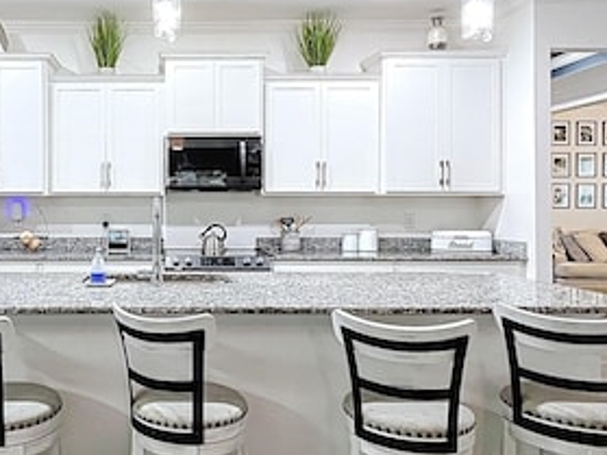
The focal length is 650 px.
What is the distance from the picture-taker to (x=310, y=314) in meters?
2.46

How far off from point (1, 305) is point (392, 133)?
359 centimetres

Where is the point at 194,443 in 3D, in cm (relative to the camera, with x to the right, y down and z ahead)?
(-35, 67, 205)

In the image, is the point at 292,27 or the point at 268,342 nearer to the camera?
the point at 268,342

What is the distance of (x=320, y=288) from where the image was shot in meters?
2.76

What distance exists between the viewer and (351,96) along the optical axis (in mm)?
5146

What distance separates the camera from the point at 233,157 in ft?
16.0

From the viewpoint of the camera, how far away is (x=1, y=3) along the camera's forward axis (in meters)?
4.35

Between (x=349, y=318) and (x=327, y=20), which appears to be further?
(x=327, y=20)

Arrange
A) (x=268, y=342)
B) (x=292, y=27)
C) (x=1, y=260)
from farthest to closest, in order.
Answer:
(x=292, y=27) > (x=1, y=260) > (x=268, y=342)

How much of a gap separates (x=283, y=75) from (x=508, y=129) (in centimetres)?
170

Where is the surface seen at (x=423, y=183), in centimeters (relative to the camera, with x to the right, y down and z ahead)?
(85, -34, 523)

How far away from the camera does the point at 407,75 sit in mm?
5127

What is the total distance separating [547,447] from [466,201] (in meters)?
3.55

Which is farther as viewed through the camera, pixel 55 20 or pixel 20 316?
pixel 55 20

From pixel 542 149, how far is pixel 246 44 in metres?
2.29

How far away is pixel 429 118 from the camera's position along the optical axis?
204 inches

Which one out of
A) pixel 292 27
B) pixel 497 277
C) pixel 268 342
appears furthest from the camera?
pixel 292 27

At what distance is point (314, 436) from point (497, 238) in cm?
319

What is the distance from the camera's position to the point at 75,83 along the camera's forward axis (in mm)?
4675

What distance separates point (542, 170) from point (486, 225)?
2.61 feet

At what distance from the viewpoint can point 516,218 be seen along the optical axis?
17.0 ft

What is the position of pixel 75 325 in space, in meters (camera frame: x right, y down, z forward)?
(-0.90, 0.39, 2.45)
